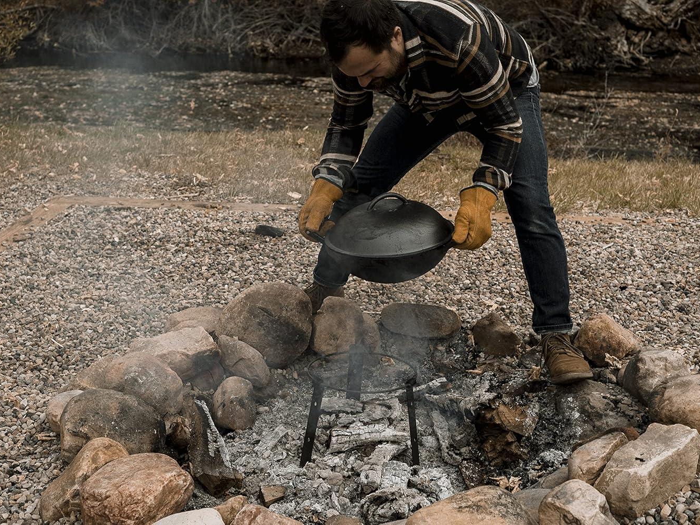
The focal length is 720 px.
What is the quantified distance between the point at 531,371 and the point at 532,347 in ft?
0.97

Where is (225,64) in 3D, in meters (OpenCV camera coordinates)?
(-2.70, -4.30, 15.61)

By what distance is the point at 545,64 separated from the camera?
14514 mm

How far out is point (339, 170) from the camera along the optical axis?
3156mm

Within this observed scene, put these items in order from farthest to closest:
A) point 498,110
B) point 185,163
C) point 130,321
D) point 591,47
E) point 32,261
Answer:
point 591,47
point 185,163
point 32,261
point 130,321
point 498,110

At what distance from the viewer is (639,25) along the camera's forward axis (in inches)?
597

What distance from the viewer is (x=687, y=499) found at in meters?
2.32

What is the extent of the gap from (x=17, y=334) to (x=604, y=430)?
9.02ft

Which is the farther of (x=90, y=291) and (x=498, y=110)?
(x=90, y=291)

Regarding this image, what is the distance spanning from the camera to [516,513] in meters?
2.14

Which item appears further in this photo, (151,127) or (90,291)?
(151,127)

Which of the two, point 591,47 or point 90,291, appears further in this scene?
point 591,47

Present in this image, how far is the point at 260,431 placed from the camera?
2.91m

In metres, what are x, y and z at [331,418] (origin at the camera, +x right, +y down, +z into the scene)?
(-0.08, 0.64, 2.97)

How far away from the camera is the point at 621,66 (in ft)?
48.2

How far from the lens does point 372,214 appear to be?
9.04 feet

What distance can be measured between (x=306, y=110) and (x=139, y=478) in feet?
32.5

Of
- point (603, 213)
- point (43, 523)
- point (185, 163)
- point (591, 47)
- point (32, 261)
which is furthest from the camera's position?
point (591, 47)

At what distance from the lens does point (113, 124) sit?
33.7ft

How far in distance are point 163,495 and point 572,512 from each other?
123cm

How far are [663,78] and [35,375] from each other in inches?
527

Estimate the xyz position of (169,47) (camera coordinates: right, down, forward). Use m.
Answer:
(-4.24, -5.04, 16.91)

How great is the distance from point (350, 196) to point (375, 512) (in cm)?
146
